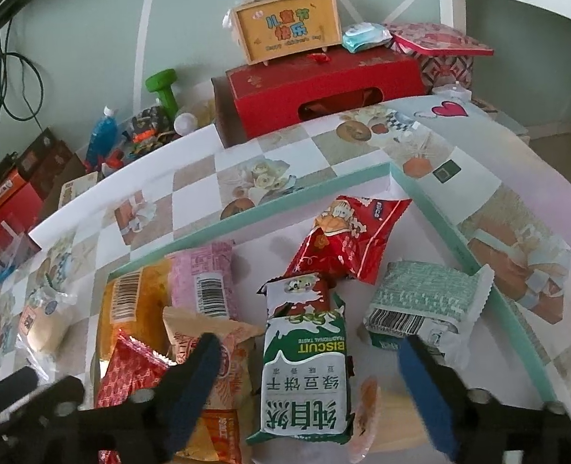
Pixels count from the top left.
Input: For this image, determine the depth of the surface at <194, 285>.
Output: 19.6 centimetres
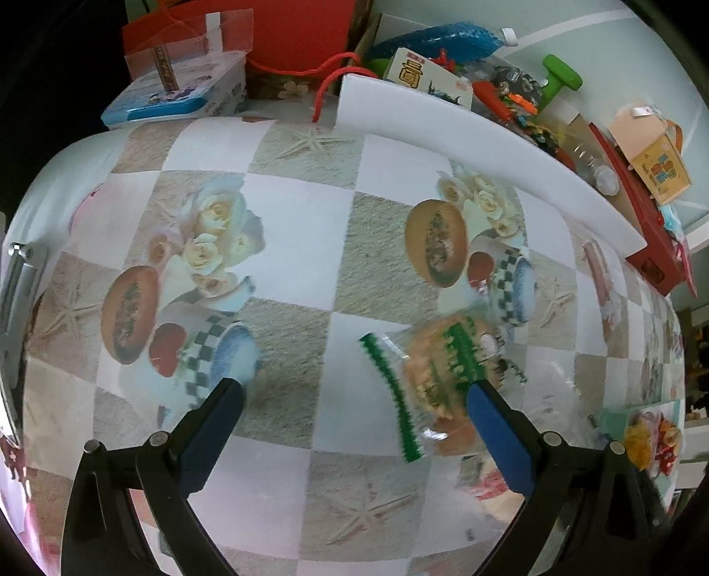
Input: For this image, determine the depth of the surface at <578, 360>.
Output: 15.1 centimetres
